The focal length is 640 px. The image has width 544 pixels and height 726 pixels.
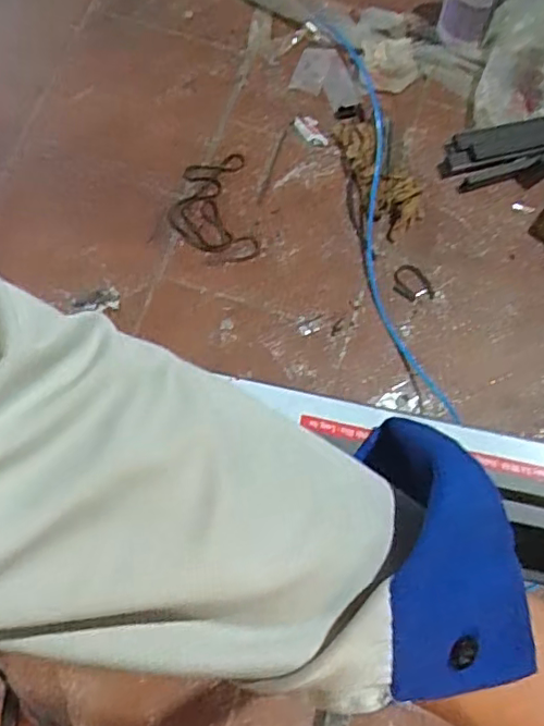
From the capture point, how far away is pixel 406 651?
0.207 metres

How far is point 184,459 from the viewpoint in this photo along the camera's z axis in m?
0.196

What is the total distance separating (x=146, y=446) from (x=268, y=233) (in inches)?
45.33

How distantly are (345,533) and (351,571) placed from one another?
0.013 metres

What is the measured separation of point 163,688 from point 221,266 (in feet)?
2.610

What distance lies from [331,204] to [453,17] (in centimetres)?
44.3

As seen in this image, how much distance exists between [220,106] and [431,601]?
4.803 feet

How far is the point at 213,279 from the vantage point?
1327 mm

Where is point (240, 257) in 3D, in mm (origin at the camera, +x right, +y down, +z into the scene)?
(-63, -214, 1310)

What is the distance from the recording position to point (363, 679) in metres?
0.209

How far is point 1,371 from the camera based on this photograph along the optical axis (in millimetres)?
170

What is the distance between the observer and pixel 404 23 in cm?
136.2

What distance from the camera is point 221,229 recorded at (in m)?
1.319

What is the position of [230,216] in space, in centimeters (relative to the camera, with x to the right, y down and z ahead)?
(-8.6, -30.0, 132.0)

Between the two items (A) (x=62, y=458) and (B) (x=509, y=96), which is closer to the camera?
(A) (x=62, y=458)

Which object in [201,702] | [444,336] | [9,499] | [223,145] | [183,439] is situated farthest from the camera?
[223,145]

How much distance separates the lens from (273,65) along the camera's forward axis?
1.409 metres

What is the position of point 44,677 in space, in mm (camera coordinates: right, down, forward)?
(-383, 529, 1053)

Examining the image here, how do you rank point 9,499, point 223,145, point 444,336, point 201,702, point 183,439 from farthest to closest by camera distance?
point 223,145 → point 444,336 → point 201,702 → point 183,439 → point 9,499

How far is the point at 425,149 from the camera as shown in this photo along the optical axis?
1334 mm

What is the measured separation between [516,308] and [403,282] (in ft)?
0.751

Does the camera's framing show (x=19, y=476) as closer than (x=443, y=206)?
Yes
